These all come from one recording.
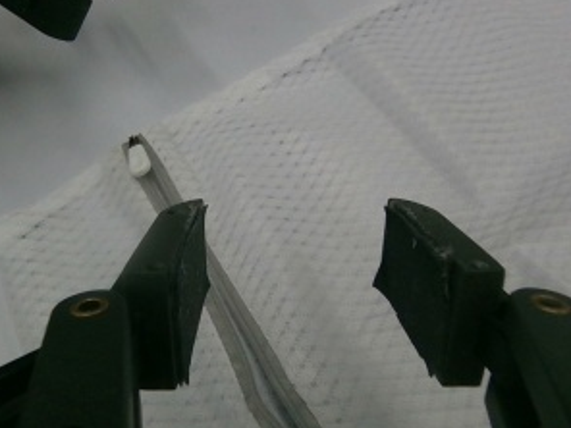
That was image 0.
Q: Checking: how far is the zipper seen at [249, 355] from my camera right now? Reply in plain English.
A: It's roughly 0.160m from the lens.
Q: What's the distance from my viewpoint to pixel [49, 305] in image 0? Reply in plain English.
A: 0.183m.
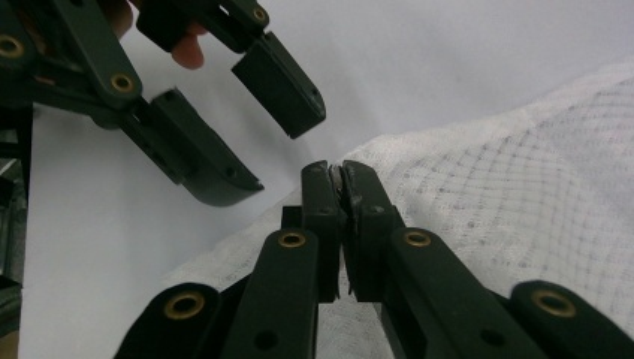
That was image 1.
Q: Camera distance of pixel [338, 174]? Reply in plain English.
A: Around 0.100m.
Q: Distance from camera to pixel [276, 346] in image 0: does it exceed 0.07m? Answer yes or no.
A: yes
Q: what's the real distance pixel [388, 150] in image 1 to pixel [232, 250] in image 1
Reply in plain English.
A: Close to 0.090m.
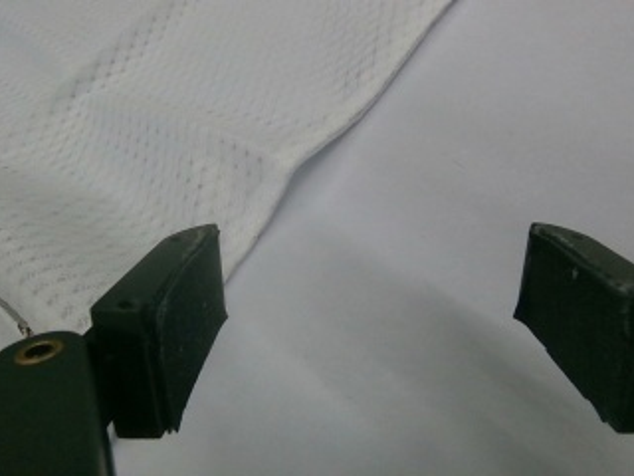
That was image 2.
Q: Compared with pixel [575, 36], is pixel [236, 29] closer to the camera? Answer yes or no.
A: no
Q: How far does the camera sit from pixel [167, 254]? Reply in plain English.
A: I'd estimate 0.085m.
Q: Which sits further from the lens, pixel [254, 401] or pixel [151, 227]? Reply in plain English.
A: Pixel [151, 227], by depth.
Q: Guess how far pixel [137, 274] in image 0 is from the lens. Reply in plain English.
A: I'd say 0.069m.
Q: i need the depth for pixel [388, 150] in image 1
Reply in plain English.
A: Estimated at 0.163m.
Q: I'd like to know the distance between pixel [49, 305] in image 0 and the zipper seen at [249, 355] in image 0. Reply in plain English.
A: Best guess: 0.096m.
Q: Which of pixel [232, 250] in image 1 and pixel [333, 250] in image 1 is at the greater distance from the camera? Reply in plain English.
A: Pixel [232, 250] in image 1, it's more distant.
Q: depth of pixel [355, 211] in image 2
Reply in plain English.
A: About 0.150m.
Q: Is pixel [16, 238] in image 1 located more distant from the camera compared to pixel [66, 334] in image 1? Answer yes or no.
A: yes
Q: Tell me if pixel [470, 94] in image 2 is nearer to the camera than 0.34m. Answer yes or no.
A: yes
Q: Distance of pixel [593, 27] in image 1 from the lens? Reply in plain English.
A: Roughly 0.175m.
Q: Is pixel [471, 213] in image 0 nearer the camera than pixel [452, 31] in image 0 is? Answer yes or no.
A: yes
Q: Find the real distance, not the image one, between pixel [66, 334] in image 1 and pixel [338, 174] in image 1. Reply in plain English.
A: I'd say 0.156m.
